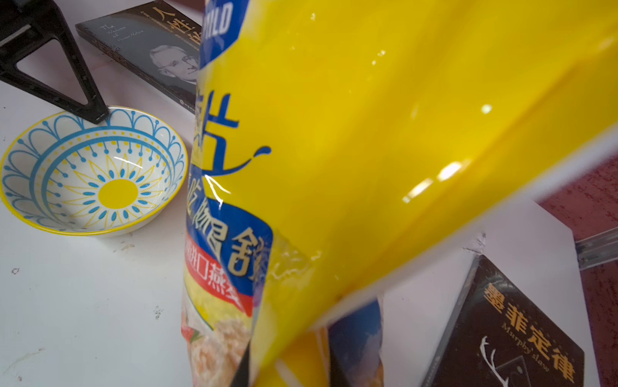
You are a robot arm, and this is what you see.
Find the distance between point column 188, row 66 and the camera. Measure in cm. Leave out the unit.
34.2

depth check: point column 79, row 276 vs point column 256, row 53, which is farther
point column 79, row 276

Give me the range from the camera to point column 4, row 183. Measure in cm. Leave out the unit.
15.2

